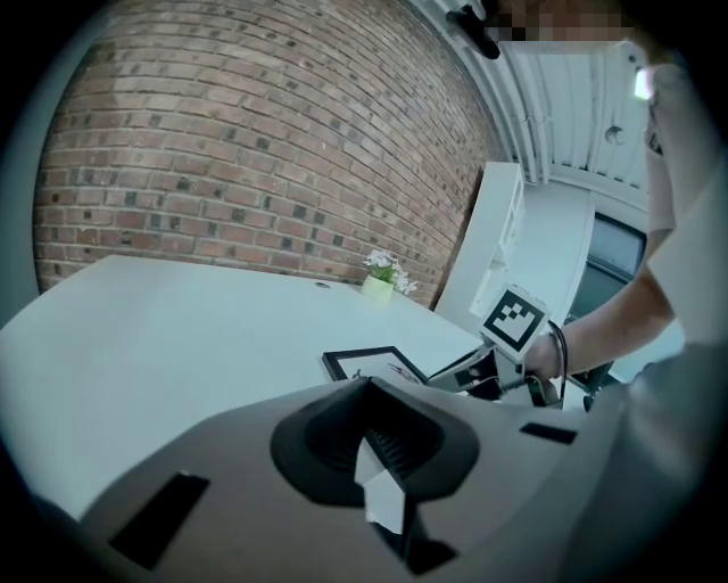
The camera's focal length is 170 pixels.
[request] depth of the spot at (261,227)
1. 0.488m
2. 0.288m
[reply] 1
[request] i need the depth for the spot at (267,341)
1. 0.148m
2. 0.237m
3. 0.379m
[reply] 2
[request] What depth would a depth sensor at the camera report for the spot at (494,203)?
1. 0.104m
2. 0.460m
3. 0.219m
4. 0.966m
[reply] 4
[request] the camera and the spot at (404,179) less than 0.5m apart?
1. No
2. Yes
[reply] 1
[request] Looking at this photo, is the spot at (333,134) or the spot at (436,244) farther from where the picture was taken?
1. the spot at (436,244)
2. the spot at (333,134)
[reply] 1
